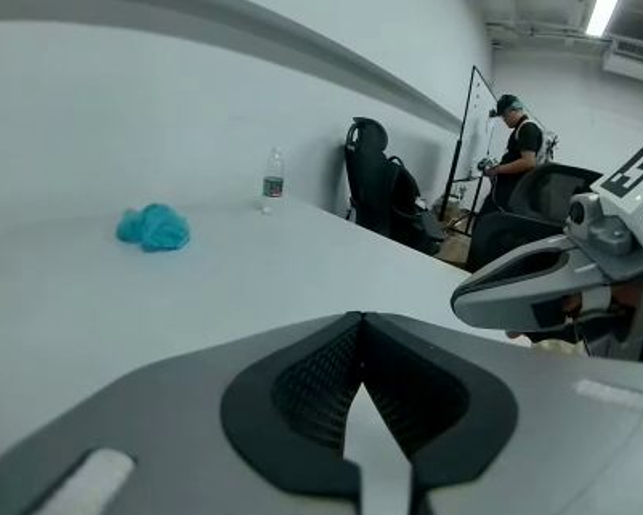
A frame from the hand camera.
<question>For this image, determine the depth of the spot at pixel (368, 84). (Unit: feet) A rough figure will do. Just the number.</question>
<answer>4</answer>
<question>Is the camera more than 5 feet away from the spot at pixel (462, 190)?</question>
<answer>Yes.</answer>
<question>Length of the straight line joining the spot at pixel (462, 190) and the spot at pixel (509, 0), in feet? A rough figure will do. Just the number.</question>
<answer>8</answer>
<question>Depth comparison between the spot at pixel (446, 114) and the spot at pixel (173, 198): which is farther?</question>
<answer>spot at pixel (446, 114)</answer>
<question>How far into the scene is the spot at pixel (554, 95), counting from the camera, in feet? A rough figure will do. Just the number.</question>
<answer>7</answer>
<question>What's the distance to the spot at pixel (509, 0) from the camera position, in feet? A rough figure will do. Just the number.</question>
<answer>4</answer>
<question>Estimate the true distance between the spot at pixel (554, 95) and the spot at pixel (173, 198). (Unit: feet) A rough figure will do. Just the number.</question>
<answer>15</answer>
